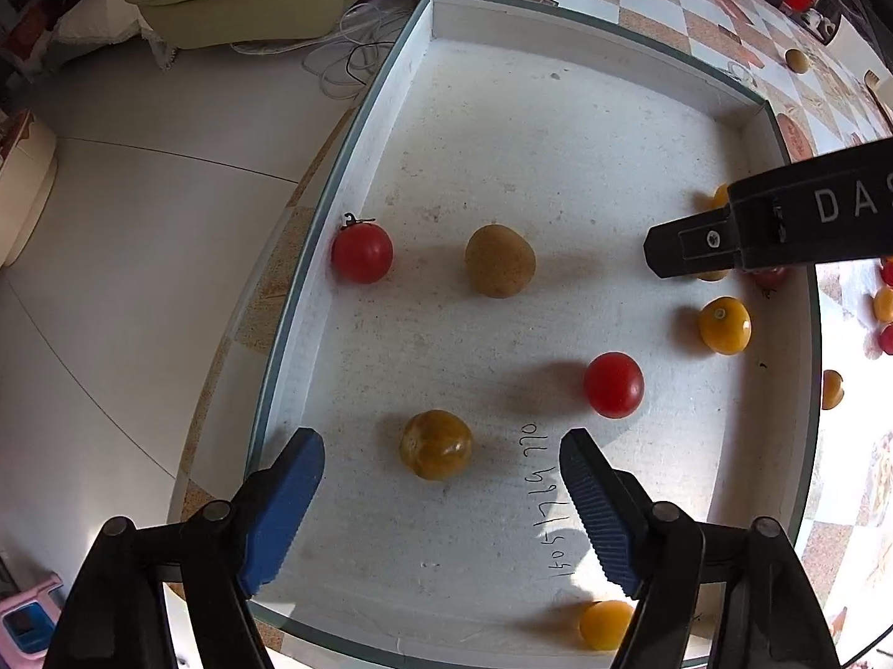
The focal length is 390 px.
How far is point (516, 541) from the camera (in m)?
0.123
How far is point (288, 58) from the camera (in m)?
0.932
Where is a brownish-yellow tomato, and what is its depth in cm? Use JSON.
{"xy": [436, 445], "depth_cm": 11.3}
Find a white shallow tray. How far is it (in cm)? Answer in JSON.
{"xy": [500, 112], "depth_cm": 16.2}
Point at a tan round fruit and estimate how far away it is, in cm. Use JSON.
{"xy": [499, 260], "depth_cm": 12.2}
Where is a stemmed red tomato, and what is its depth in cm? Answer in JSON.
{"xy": [362, 252], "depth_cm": 12.9}
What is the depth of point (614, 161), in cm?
15.5
